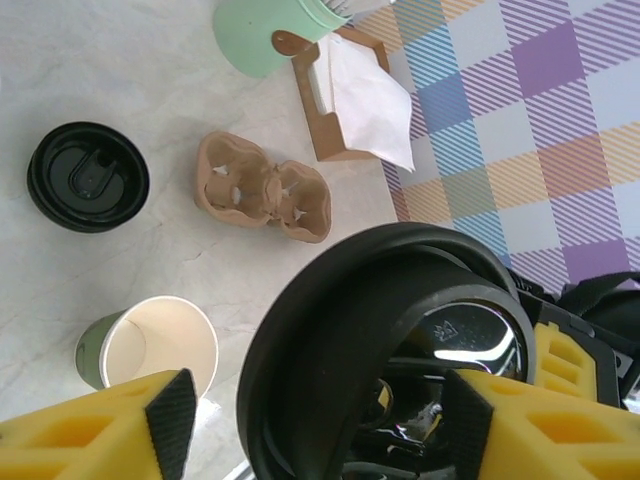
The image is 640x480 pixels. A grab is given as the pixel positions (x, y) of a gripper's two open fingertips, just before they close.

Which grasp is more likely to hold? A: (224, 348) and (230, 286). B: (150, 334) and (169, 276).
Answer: B

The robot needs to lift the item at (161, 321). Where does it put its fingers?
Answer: [[74, 367], [177, 293]]

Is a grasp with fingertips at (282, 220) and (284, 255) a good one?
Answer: Yes

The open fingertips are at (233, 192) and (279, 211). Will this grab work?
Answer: Yes

